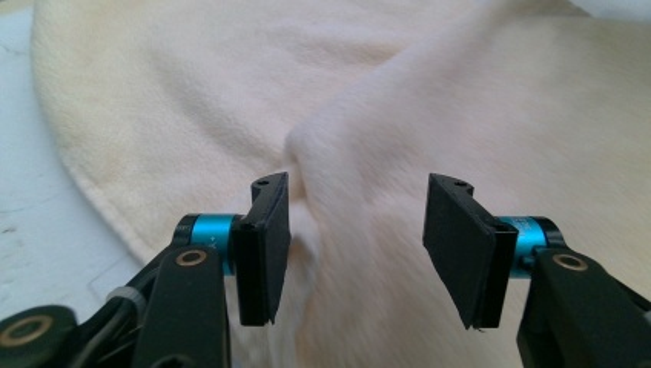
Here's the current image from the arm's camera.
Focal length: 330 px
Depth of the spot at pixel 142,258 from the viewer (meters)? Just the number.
0.151
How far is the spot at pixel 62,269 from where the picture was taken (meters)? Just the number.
0.146
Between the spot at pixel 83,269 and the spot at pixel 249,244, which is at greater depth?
spot at pixel 83,269
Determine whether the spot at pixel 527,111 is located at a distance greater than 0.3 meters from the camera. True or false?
false
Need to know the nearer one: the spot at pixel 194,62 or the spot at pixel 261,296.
spot at pixel 261,296
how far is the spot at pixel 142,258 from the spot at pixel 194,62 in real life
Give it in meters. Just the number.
0.152
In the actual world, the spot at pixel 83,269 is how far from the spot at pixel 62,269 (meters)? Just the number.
0.009
